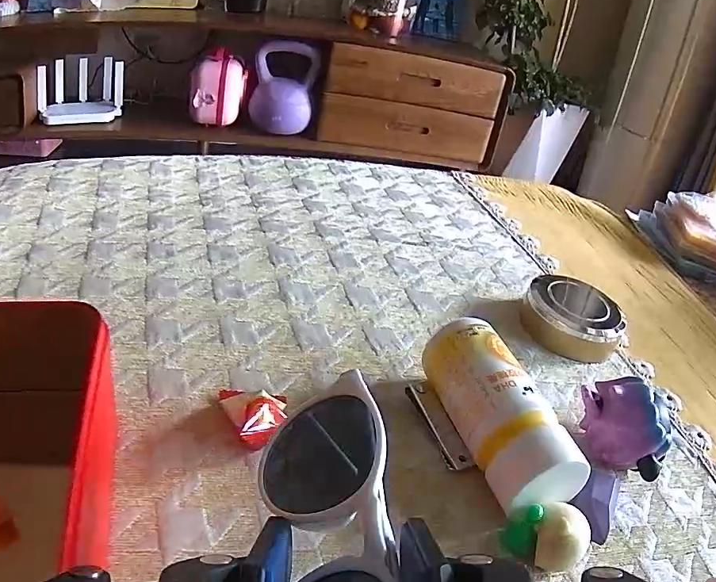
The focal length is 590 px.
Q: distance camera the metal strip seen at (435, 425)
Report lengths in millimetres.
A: Somewhere near 297mm.
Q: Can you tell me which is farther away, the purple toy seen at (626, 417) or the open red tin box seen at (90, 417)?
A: The more distant is the purple toy.
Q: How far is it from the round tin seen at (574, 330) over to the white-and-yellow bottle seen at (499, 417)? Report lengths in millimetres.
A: Around 143mm, point to point.
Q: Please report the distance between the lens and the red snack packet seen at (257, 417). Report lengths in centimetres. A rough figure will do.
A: I'd estimate 26cm.
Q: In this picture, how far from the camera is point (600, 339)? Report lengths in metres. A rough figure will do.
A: I'd estimate 0.38m.
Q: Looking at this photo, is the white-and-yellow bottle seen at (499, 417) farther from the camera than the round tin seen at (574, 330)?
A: nope
